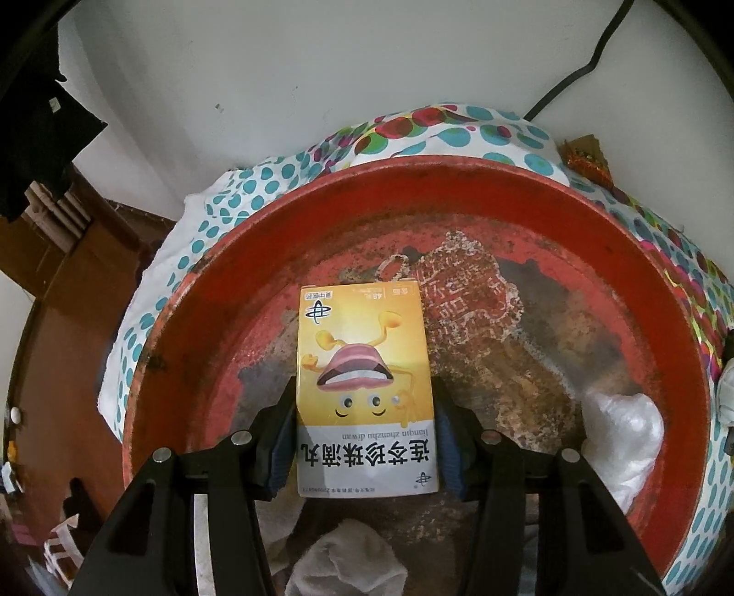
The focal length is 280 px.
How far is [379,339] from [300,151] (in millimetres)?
376

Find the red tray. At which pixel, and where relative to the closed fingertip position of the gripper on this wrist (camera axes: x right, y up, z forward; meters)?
(192,293), offset (-0.083, 0.043, -0.013)

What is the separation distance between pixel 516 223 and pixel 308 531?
8.21 inches

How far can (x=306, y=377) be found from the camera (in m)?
0.102

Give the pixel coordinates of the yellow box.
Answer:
[364, 394]

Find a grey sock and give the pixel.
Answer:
(339, 568)

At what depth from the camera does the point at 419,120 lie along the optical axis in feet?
0.594

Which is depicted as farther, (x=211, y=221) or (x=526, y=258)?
(x=211, y=221)

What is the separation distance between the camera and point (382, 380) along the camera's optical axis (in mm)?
100

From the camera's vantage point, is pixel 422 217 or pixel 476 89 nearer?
pixel 422 217

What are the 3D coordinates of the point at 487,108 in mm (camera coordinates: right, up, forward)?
(110, 182, 188)

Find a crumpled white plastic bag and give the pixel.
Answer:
(624, 435)

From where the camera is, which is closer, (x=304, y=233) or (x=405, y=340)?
(x=405, y=340)

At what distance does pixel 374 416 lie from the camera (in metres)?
0.095

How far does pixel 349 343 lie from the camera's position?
10.7 cm

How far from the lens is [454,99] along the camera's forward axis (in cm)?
21.0

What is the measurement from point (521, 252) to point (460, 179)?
58mm

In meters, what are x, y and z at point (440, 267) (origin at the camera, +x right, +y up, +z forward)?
(0.041, 0.024, 0.152)

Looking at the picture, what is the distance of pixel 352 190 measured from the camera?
0.469 feet

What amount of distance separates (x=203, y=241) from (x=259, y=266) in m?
0.318

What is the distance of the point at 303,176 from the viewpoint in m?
0.339
